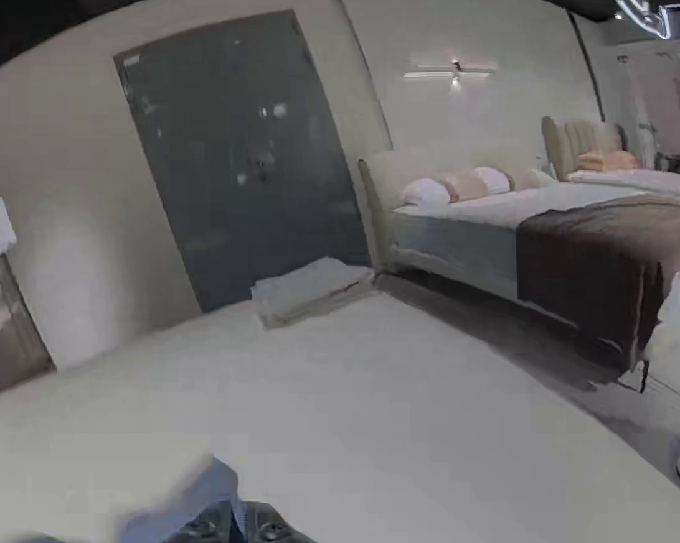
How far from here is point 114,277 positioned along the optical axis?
2308 mm

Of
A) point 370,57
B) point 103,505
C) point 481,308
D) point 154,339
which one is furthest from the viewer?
point 370,57

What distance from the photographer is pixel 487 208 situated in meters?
1.997

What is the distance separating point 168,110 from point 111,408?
2.423 meters

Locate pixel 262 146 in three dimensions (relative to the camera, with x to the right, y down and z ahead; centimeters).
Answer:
(-53.9, -97.1, 259.3)

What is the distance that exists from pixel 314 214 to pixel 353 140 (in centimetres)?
69.8

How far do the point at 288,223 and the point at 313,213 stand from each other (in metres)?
0.219

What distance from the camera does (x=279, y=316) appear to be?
0.825 meters

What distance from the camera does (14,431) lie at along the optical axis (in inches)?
21.00

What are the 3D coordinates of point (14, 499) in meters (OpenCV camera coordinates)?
(-0.522, 0.354, 0.310)

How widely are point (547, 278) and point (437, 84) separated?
2338mm

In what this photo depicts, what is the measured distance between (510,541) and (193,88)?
293.6 cm

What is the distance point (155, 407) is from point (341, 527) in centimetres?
45.4

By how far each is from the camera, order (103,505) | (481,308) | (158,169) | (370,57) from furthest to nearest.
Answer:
(370,57), (158,169), (481,308), (103,505)

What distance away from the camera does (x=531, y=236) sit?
143.7cm

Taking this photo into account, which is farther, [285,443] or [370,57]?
[370,57]

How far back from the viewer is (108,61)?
2074mm

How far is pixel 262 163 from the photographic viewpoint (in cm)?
261.2

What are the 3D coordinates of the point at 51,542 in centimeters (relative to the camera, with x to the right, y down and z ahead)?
(-35.3, 33.2, 24.1)

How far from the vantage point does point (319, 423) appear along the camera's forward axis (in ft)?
1.472

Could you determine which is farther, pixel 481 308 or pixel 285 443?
pixel 481 308

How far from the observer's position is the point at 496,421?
391 millimetres
